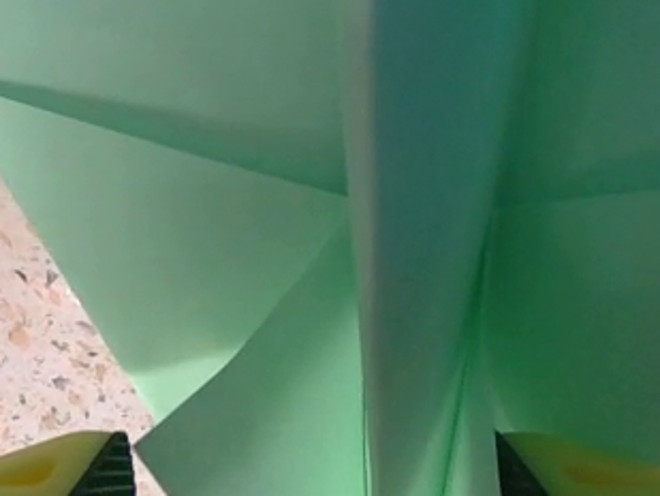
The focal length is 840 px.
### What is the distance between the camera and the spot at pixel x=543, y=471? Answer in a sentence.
In camera coordinates, the spot at pixel x=543, y=471 has a depth of 80 millimetres.

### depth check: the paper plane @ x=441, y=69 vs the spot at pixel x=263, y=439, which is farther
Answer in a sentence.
Checking the paper plane @ x=441, y=69 against the spot at pixel x=263, y=439, the farther from the camera turns out to be the spot at pixel x=263, y=439.

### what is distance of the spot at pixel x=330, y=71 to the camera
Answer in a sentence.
The range from the camera to the spot at pixel x=330, y=71 is 105 millimetres.

